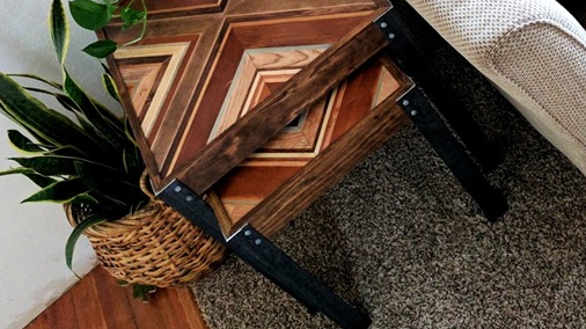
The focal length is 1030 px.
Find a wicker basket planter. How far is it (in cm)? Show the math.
Pixel: (153, 247)
Opposite edges: (68, 220), (222, 258)
Size in pixels = √((222 − 68)² + (258 − 220)²) = 159 px
True size ≈ 31.8 cm
Distance = focal length × true size / size in pixels = 1030 × 31.8 / 159 = 206.0 cm
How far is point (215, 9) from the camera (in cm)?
196.6
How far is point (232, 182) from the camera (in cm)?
183.2
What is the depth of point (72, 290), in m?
2.393
